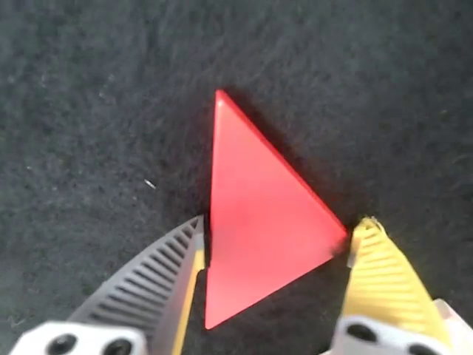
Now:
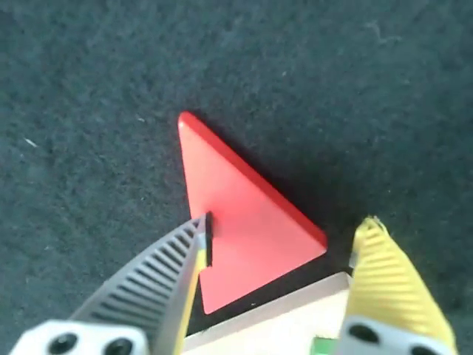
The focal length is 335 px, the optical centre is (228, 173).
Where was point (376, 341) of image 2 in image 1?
on the gripper
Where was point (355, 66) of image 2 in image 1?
out of view
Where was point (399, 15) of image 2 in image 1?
out of view
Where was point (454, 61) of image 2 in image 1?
out of view
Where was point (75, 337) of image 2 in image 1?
on the gripper
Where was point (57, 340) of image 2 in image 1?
on the gripper
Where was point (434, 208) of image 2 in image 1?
out of view
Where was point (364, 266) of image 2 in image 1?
on the gripper
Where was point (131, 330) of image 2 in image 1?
on the gripper
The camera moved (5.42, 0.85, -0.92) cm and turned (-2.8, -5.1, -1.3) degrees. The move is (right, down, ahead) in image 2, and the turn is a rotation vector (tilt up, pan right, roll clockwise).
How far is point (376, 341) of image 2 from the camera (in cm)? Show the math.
Match in image 1: it moves with the camera, so can't triangulate
Estimated depth ≈ 7.2 cm
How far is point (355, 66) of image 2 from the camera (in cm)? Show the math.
Match in image 1: out of view, so can't triangulate
Estimated depth ≈ 9.0 cm
